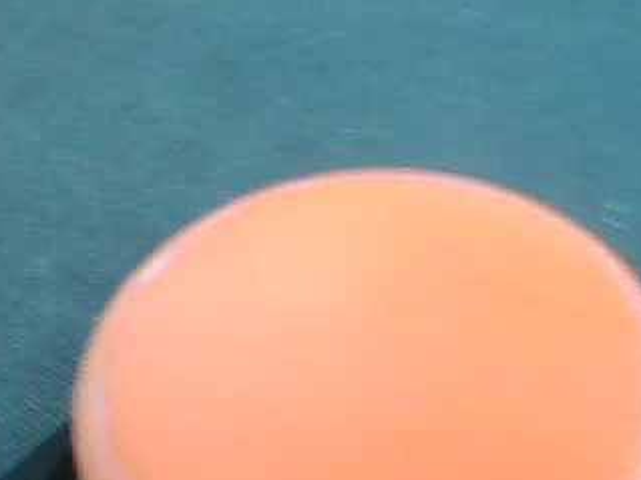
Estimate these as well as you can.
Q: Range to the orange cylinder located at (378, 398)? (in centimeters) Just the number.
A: 7.6
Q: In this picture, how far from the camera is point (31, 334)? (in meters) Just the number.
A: 0.231
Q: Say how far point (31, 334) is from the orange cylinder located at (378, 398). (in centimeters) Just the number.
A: 17.0
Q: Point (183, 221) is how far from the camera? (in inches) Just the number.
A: 9.8
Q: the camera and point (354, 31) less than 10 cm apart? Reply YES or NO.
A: NO
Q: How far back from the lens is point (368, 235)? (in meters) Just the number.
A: 0.089
